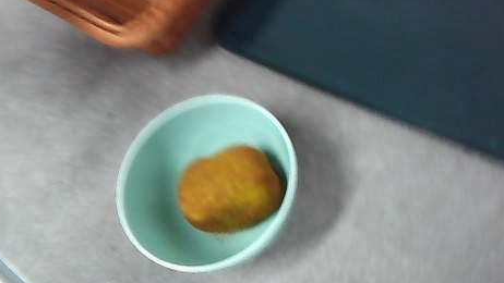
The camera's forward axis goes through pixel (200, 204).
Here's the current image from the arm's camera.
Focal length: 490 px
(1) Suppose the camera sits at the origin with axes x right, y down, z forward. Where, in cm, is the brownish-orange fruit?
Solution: 1.8, -0.9, 30.7
